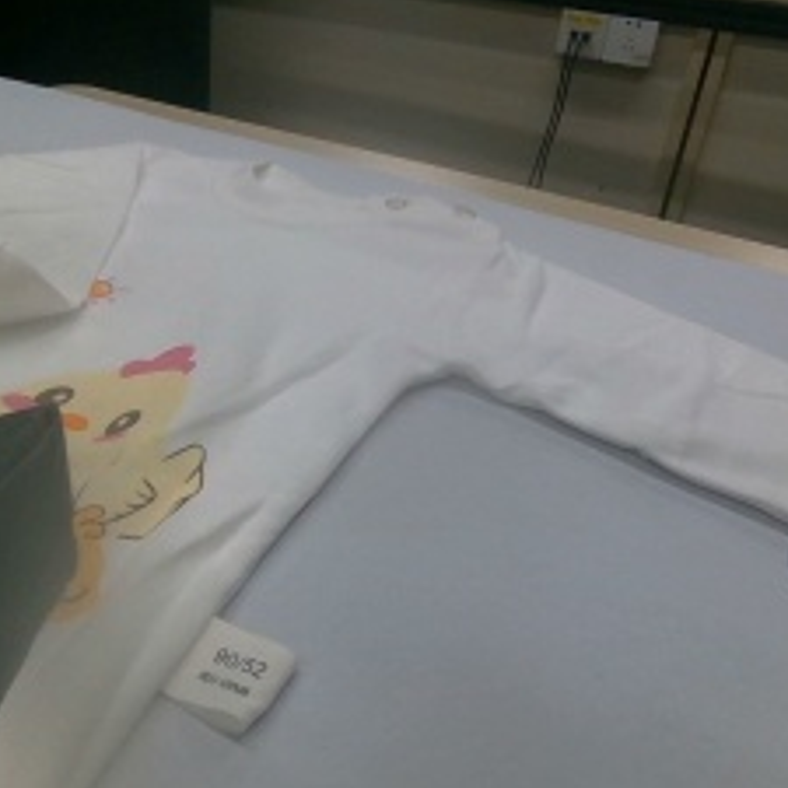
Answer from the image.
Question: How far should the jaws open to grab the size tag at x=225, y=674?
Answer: 22 mm.

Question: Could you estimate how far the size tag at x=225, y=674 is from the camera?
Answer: 168 mm.

